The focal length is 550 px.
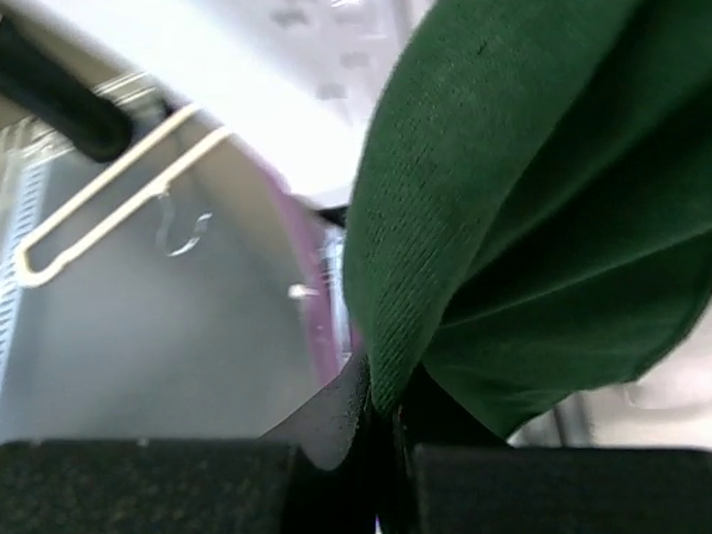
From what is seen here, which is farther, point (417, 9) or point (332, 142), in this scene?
point (417, 9)

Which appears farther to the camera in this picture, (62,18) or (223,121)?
(223,121)

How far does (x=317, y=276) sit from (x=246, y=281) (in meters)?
0.062

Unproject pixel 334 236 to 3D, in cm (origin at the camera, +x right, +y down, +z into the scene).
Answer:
(-1.6, -2.2, 41.3)

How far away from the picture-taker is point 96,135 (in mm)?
540

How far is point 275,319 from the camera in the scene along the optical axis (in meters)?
0.407

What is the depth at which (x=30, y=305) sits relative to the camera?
1.749ft

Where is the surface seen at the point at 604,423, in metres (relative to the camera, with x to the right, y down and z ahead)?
(0.134, 0.084, 0.285)

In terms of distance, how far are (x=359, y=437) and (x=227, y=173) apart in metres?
0.439

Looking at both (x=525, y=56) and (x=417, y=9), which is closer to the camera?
(x=525, y=56)

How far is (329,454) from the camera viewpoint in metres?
0.072

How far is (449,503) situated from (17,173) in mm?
728

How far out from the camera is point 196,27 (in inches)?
6.87

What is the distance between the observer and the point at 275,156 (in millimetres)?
228

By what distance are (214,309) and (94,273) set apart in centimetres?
15.0

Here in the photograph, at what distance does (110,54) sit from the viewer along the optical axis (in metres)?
0.191

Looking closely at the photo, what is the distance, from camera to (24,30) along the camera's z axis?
0.501 m

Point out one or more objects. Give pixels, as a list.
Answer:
- green cloth (542, 148)
